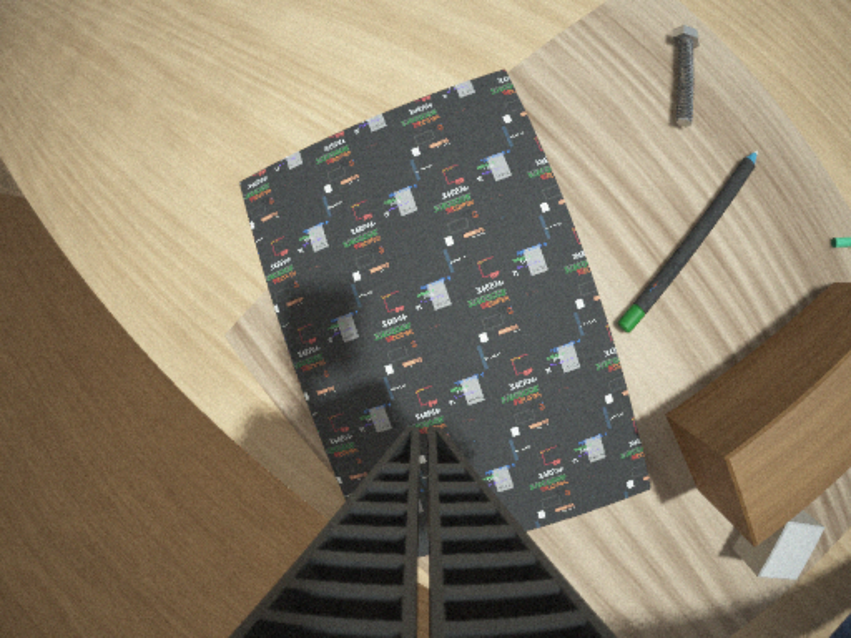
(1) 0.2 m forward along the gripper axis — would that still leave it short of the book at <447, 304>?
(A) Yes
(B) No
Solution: (B)
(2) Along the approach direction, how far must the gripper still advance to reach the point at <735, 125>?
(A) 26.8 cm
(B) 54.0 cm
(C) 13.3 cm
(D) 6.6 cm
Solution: (C)
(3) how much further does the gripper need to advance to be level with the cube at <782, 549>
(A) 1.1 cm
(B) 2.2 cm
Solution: (A)
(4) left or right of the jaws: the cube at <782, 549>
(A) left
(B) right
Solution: (B)
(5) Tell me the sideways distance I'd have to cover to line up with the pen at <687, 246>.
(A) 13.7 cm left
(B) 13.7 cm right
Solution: (B)
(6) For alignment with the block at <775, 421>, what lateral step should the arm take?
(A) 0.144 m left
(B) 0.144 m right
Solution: (B)
